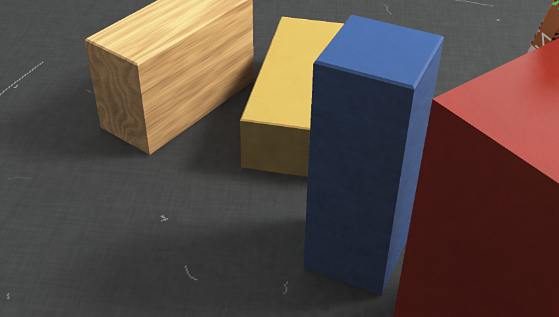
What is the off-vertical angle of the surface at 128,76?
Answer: 0°
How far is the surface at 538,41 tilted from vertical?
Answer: 0°
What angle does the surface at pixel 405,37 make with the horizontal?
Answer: 0°
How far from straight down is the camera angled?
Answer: 49°
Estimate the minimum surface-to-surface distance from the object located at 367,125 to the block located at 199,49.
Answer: 95 mm
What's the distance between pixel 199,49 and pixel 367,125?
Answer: 138 mm
